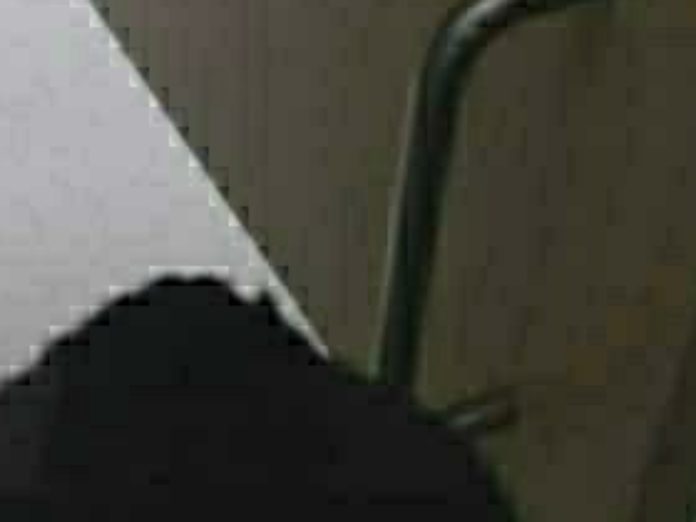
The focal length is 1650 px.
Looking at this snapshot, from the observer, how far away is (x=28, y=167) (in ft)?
2.813

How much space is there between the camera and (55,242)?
0.819m

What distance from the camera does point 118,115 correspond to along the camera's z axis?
895 millimetres

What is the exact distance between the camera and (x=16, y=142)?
2.859ft

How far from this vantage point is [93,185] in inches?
33.55

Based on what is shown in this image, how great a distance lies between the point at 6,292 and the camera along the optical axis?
790mm
